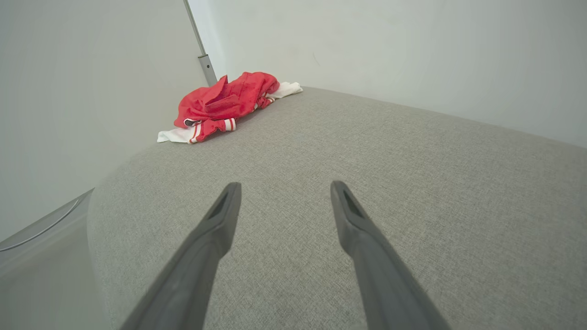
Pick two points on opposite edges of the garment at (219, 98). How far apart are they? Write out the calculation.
True size ≈ 20.2 cm
Edge pixels: (178, 106), (278, 87)
Apparent size = √((278 - 178)² + (106 - 87)²) = 102 px
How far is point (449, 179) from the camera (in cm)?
21.0
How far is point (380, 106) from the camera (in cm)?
36.3
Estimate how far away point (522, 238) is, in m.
0.16
